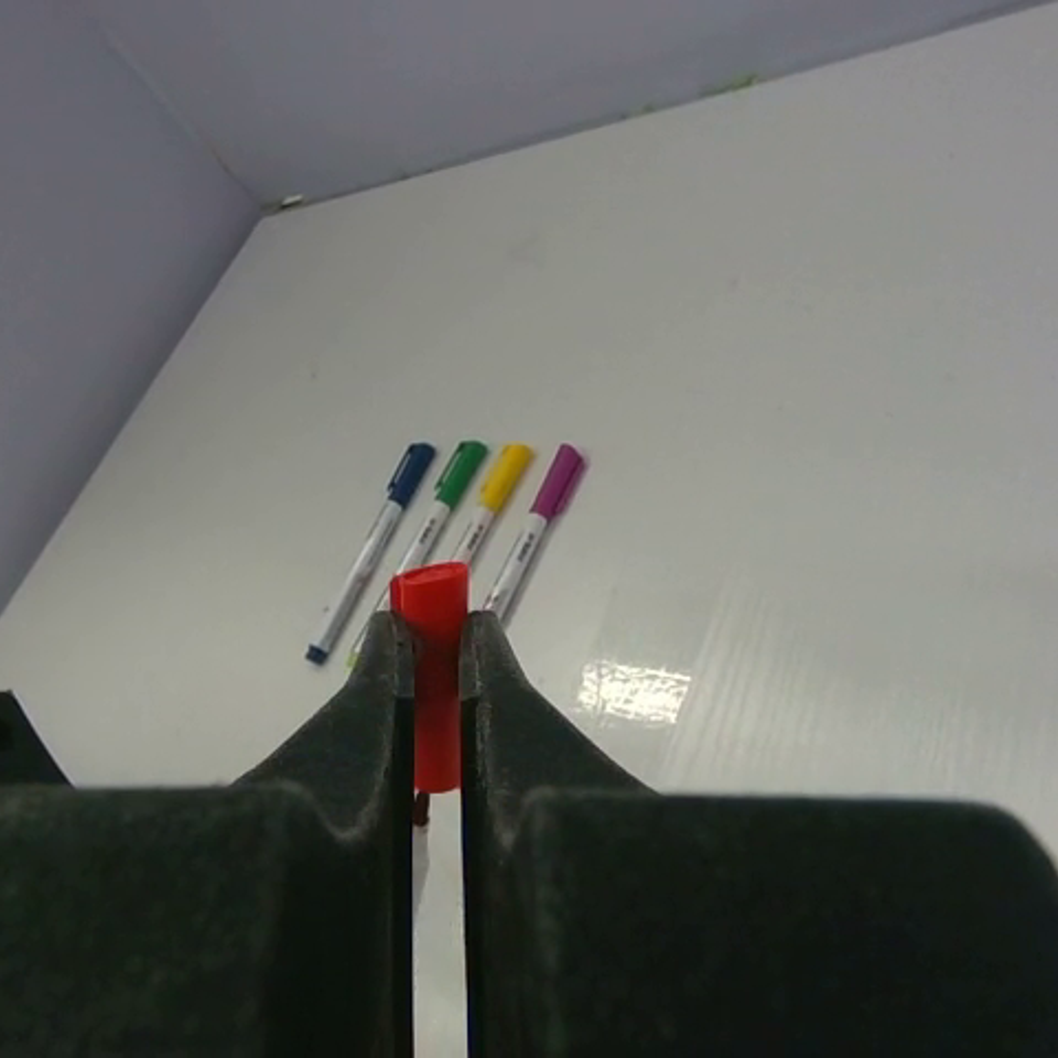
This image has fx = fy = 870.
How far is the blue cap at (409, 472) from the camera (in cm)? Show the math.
Physical size ≈ 3.9 cm
Endpoints: (393, 502), (426, 444)
Size in the image = √((426 - 393)² + (502 - 444)²) = 67 px
Distance from the camera = focal length × physical size / size in the image = 870 × 3.9 / 67 = 50.6 cm
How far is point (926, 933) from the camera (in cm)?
3.1
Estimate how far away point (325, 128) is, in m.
0.76
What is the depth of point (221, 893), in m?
0.03
